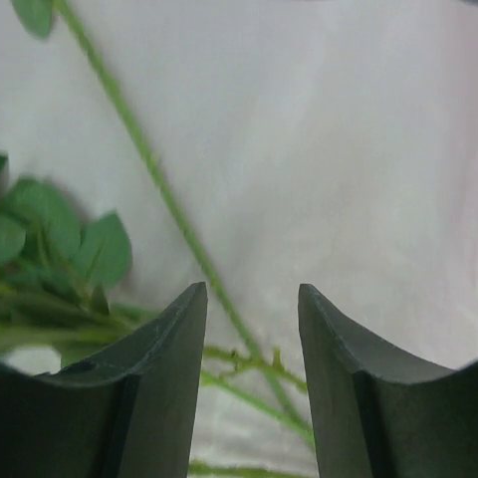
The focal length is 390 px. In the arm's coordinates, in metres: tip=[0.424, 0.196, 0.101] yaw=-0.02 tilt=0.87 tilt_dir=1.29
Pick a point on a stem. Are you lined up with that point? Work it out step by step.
Stem: pixel (110, 84)
Where the gripper would land if lowered straight down: (211, 271)
Error right in the picture ~ -0.055 m
Error up in the picture ~ 0.103 m
Picture right, in the arm's axes = (cos(yaw), sin(yaw)) = (cos(-0.02), sin(-0.02)) = (1.000, -0.020)
Picture up, in the arm's axes = (-sin(yaw), cos(yaw)) = (0.020, 1.000)
Move = error right * picture right + error up * picture up = -0.055 * (1.000, -0.020) + 0.103 * (0.020, 1.000) = (-0.053, 0.104) m
Target = tip + move = (0.424, 0.196) + (-0.053, 0.104) = (0.371, 0.300) m
Length of the move = sqrt((-0.053)**2 + 0.104**2) = 0.117 m
Lined up (within 0.02 m)? 0.117 >= 0.02, so no
